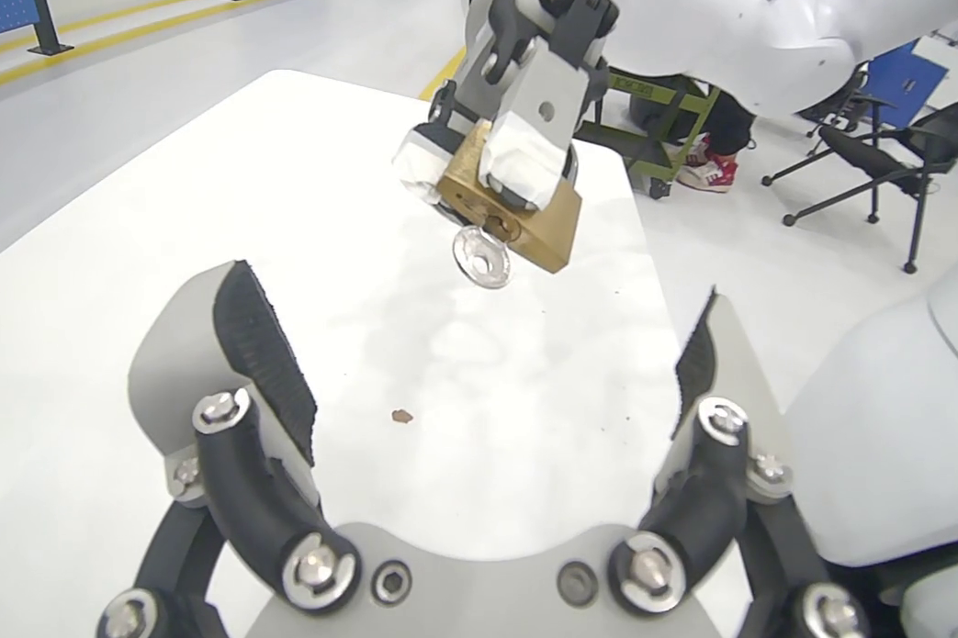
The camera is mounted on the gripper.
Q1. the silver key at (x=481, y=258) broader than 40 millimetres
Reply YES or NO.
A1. NO

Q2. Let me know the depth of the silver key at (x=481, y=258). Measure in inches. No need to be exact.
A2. 5 inches

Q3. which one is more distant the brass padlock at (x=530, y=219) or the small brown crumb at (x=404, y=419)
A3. The small brown crumb

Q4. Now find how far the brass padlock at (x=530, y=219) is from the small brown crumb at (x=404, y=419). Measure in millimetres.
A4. 227 millimetres

